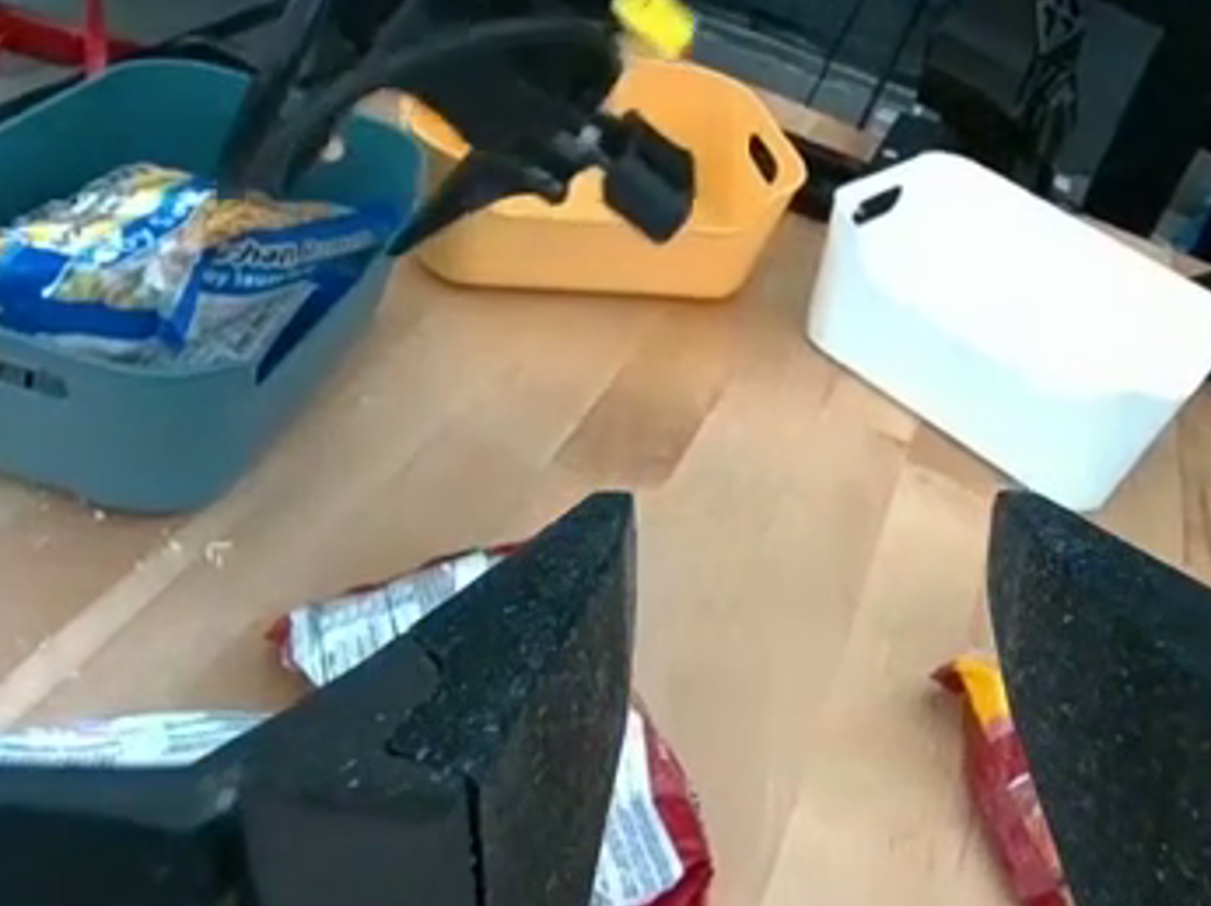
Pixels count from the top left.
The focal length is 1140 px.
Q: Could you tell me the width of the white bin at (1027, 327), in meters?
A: roughly 0.194 meters
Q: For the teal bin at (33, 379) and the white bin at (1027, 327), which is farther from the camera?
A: The farther one is the white bin.
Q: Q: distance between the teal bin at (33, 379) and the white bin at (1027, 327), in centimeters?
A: It's about 41.7 centimeters.
